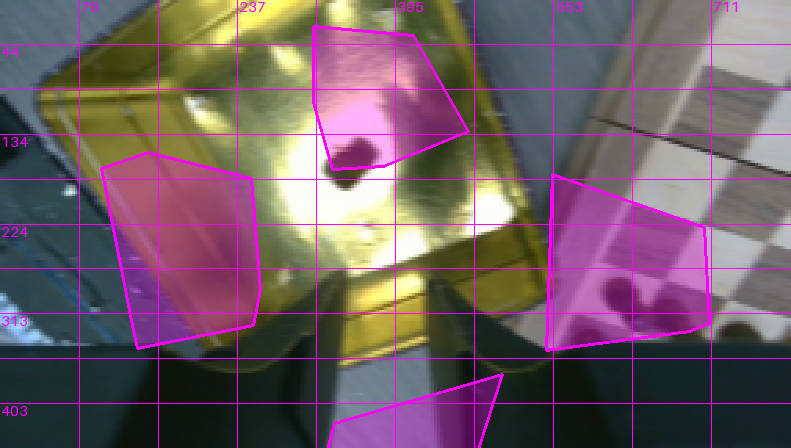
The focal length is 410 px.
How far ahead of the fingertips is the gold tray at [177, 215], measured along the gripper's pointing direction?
0.062 meters
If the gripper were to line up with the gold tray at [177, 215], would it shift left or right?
left
